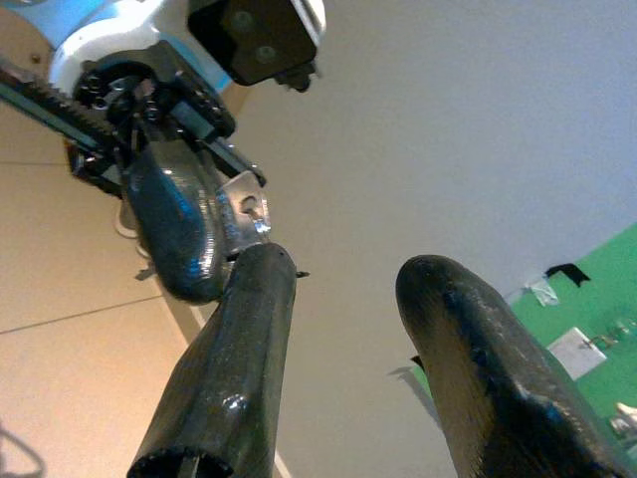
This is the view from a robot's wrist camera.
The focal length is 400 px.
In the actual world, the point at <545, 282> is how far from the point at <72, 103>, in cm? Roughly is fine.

56 cm

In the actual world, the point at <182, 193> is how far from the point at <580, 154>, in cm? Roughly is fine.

54 cm

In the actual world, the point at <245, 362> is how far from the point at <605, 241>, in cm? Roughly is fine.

56 cm

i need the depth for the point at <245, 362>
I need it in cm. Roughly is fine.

6 cm

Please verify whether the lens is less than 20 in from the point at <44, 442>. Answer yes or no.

no

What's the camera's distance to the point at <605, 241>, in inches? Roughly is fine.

19 in

